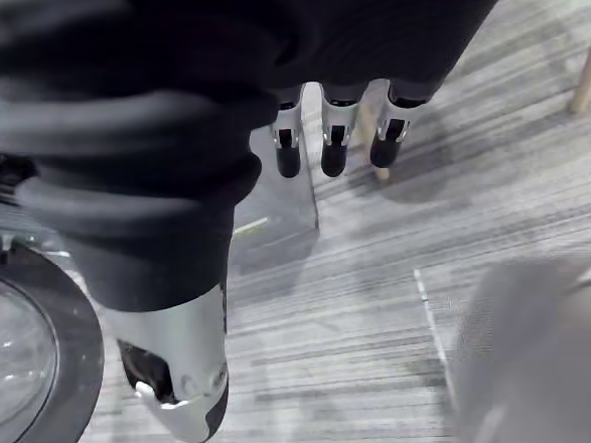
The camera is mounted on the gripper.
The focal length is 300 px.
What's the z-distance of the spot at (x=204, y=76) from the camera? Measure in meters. 0.042
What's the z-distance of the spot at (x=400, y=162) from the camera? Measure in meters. 0.682
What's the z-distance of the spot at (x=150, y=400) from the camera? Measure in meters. 0.081
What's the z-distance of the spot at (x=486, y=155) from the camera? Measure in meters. 0.604
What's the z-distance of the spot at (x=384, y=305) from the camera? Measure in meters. 0.607
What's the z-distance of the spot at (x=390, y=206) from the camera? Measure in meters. 0.664
